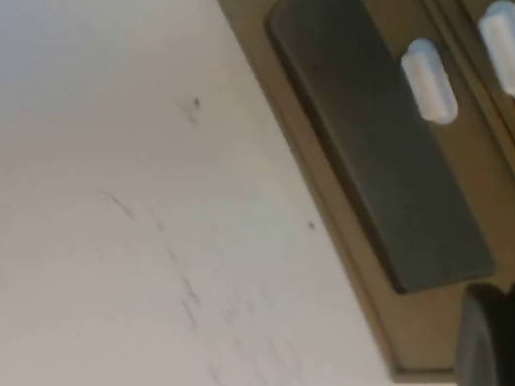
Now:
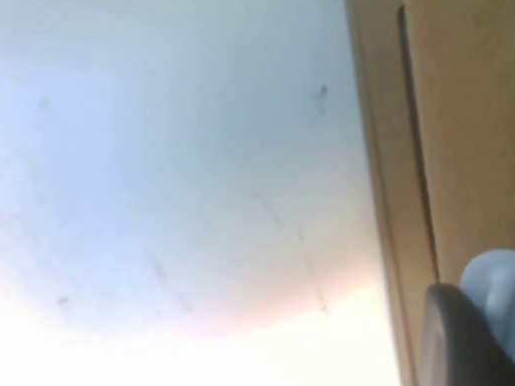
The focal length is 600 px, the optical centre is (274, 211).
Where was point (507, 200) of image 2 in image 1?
out of view
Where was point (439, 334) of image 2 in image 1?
on the gripper
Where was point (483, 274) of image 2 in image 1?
out of view
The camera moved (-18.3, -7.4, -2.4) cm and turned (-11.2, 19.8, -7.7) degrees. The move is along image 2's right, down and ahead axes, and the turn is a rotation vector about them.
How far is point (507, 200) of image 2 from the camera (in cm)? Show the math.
Same point in image 1: out of view, so can't triangulate
Estimated depth: about 10.6 cm
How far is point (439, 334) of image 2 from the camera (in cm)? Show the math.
Same point in image 1: it moves with the camera, so can't triangulate
Estimated depth: about 10.5 cm
